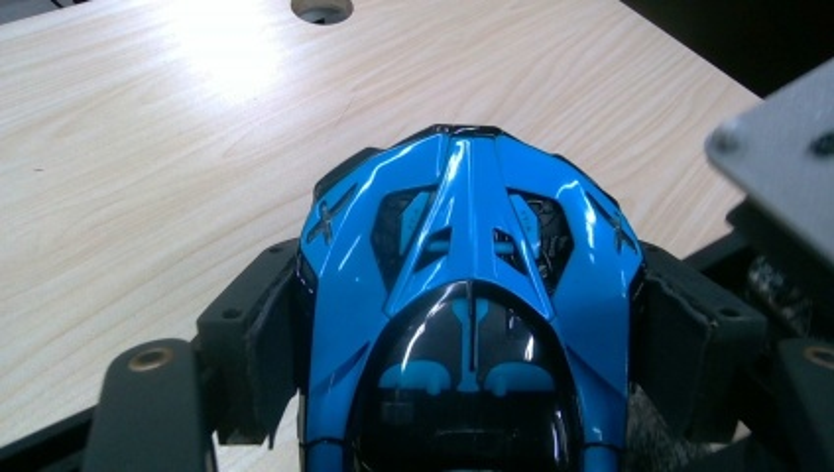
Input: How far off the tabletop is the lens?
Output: 221 millimetres
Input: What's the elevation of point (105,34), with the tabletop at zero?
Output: 0 millimetres
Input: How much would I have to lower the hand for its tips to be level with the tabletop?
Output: 120 millimetres
